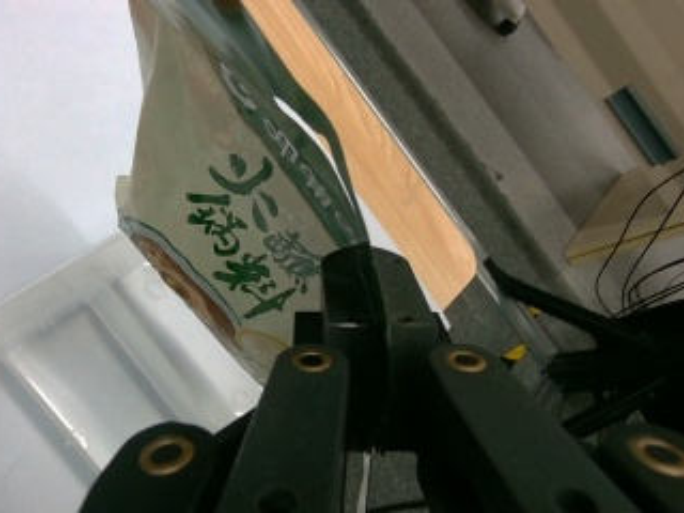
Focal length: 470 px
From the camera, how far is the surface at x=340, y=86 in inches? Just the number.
17.1
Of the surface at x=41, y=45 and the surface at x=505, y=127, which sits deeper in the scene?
surface at x=505, y=127
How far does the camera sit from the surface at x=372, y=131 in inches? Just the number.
17.2
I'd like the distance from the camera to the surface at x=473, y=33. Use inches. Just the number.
62.2
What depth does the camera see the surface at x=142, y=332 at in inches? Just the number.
10.8
